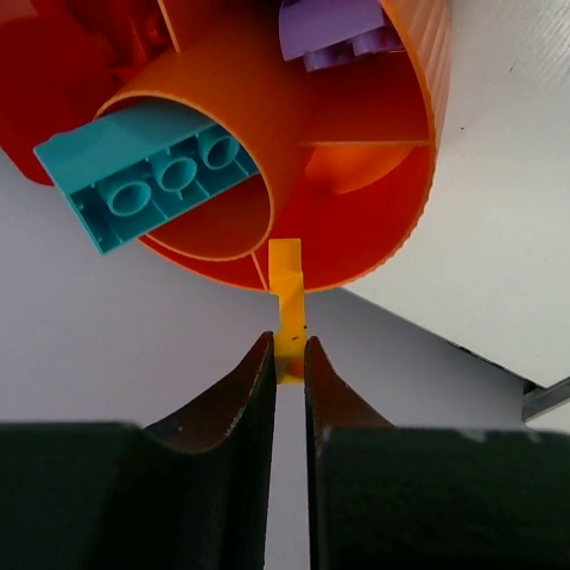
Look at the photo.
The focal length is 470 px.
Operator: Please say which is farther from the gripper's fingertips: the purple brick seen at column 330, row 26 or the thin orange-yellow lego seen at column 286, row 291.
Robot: the purple brick
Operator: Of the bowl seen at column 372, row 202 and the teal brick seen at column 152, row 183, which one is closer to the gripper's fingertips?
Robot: the teal brick
